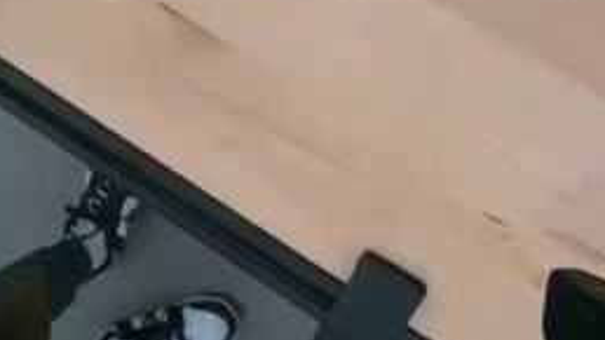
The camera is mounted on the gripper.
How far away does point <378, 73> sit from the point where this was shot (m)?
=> 0.251
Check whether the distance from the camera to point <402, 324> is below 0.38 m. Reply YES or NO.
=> YES
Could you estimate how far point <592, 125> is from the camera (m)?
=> 0.235
